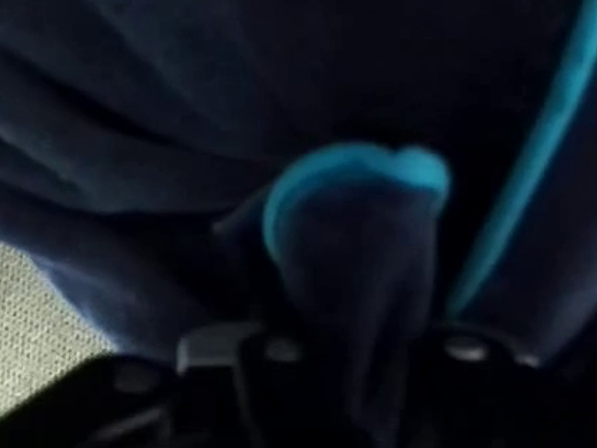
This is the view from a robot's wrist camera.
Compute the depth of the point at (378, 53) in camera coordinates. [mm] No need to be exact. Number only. 155
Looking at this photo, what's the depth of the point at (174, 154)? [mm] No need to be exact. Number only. 162
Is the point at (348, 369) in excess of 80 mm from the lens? yep
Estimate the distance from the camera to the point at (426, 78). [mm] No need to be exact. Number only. 156
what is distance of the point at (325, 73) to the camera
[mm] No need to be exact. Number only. 155
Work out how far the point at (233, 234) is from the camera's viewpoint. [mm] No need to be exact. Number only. 157
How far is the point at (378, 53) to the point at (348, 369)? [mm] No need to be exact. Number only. 47
